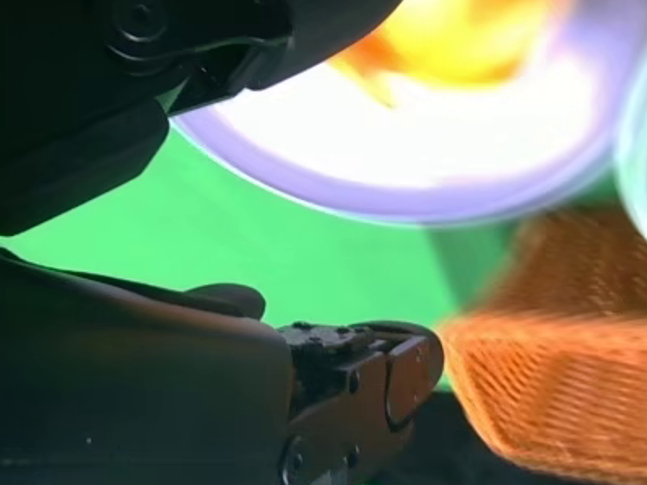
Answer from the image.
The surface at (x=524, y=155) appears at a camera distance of 27 cm.
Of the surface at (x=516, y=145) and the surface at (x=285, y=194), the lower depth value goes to the surface at (x=516, y=145).
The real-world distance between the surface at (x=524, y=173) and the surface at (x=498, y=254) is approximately 8 cm.
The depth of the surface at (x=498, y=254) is 35 cm.
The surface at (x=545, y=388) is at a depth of 39 cm.
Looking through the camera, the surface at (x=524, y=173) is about 28 cm away.
